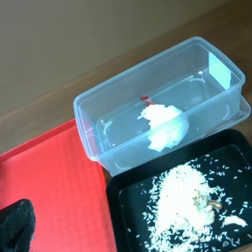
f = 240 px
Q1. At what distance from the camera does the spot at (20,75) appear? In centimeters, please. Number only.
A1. 72.1

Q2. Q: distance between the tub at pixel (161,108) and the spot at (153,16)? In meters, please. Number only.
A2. 0.341

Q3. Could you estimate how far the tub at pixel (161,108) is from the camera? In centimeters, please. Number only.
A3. 51.5

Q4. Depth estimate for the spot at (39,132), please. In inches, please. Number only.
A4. 26.8

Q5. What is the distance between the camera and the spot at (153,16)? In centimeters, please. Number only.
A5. 70.5

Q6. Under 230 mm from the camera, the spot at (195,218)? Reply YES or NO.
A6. NO

